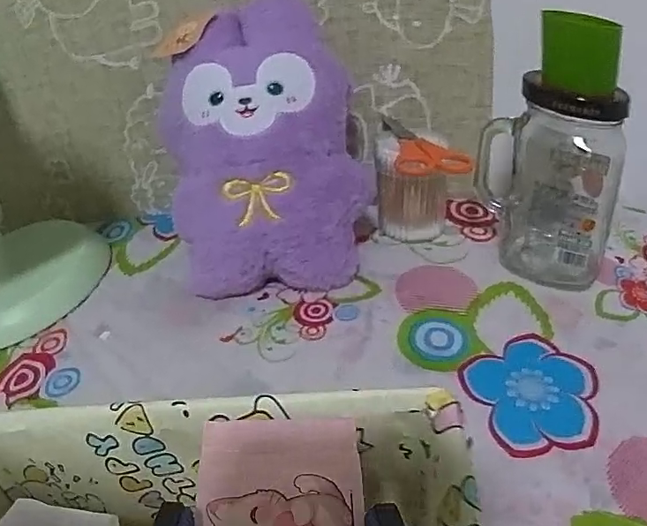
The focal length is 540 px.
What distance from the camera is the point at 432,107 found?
44.1cm

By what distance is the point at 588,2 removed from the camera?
37.7cm

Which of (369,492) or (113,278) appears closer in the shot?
(369,492)

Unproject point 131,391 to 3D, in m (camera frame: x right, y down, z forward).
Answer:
(-0.116, 0.075, 0.309)

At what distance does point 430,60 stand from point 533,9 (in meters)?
0.100

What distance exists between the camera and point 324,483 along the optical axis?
0.385ft

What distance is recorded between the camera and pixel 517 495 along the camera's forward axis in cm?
23.0

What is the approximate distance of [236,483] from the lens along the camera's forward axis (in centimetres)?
11.7

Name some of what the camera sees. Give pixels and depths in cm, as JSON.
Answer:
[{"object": "green cap", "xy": [582, 55], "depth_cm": 28.5}, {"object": "purple plush toy", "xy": [265, 149], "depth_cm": 34.5}]

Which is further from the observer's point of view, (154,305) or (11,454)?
(154,305)

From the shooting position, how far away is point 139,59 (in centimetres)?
42.2

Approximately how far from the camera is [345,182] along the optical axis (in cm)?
36.5

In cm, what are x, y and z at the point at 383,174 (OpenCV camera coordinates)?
(4.5, -6.7, 40.0)

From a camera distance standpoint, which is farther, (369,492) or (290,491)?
(369,492)

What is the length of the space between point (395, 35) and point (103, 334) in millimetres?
320

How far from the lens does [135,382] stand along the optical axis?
0.315m

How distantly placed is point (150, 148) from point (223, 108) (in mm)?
149

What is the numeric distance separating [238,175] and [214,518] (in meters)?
0.264
